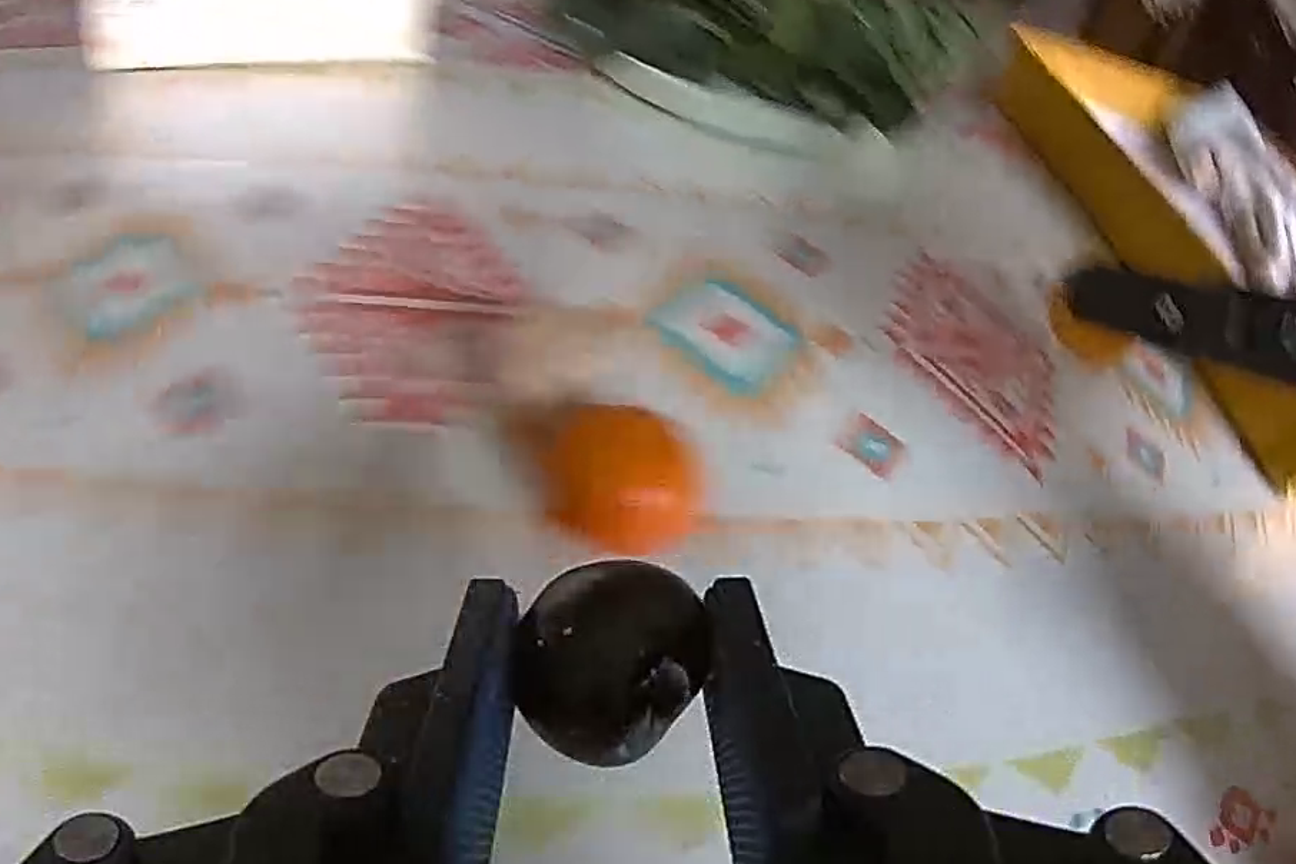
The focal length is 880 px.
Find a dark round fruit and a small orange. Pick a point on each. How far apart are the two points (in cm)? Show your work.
Dark round fruit: at (611, 680), depth ≈ 10.9 cm
Small orange: at (622, 468), depth ≈ 18.9 cm
Gap across the image ≈ 1.9 cm
Depth gap = 18.9 - 10.9 = 8.0 cm
Total distance = √(gap across the image² + depth gap²) = √(1.9² + 8.0²) = 8.2 cm
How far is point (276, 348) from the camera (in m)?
0.226
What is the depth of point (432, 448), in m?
0.213
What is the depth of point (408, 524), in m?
0.196
